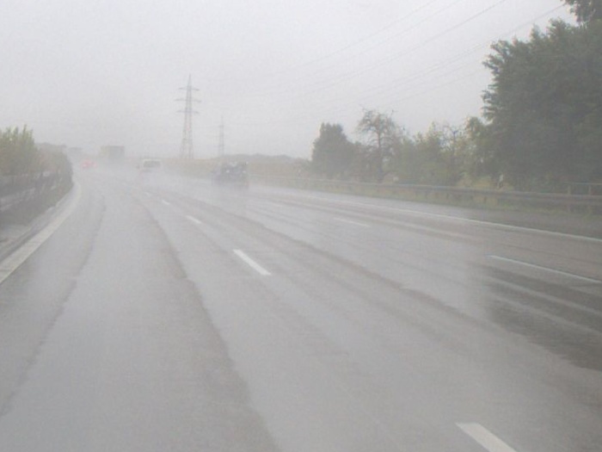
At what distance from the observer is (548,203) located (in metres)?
50.2

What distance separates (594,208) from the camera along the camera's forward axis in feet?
163

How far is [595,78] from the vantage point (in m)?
55.7

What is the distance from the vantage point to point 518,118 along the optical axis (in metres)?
58.5

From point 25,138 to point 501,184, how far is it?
21627mm

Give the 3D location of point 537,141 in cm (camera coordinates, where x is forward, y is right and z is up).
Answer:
(5698, 948, 325)

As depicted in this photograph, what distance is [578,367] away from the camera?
11127mm

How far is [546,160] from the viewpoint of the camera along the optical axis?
5675 cm

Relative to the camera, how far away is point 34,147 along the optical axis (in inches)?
1452

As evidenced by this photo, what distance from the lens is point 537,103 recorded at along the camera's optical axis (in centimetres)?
5817

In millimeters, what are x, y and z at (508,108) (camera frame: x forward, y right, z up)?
(61072, 8961, 4862)

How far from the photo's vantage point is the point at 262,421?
8463mm

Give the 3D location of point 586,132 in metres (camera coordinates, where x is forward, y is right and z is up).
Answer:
(54.59, 10.94, 3.48)
